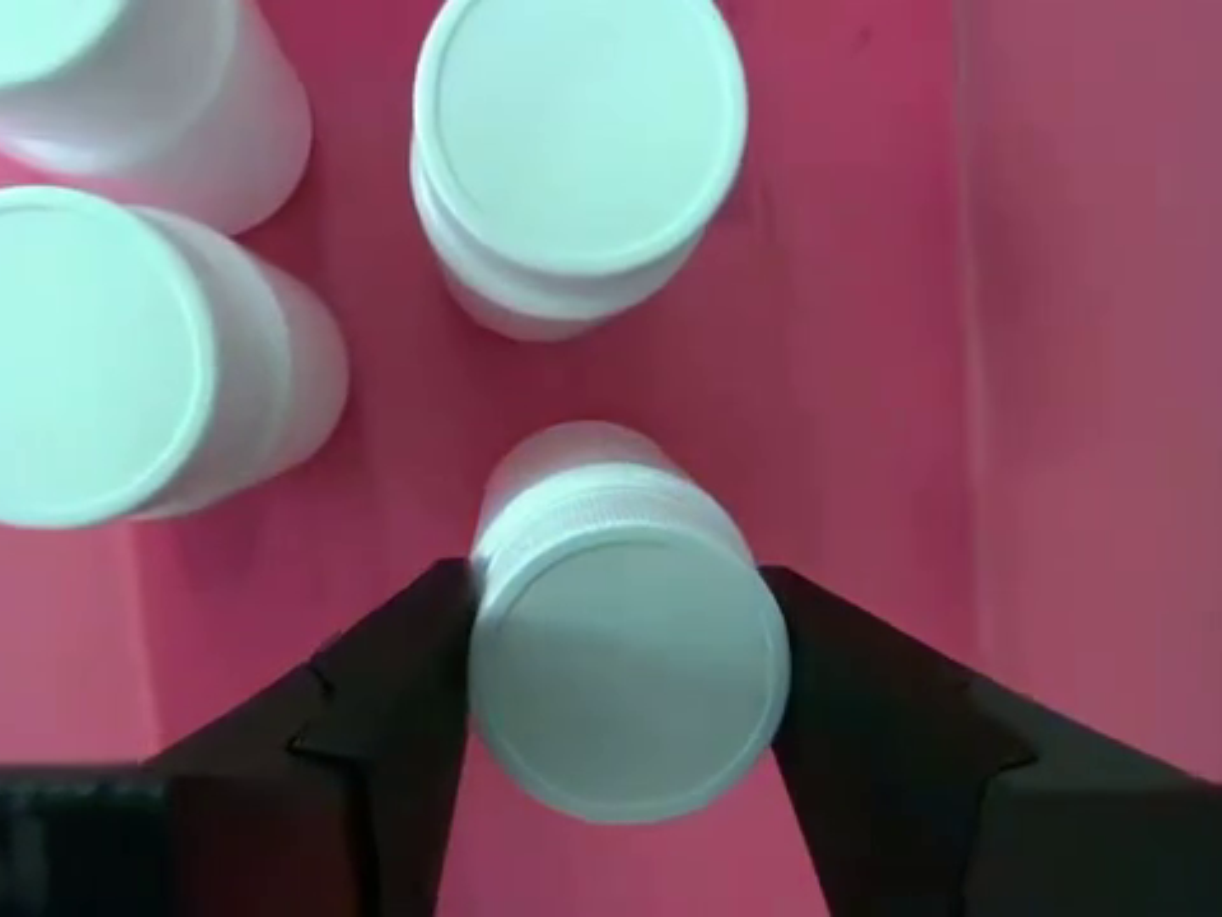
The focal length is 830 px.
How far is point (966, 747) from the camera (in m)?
0.063
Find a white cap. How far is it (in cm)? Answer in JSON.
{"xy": [39, 327], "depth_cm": 8.3}
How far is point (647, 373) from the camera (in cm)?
16.0
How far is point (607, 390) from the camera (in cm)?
16.0
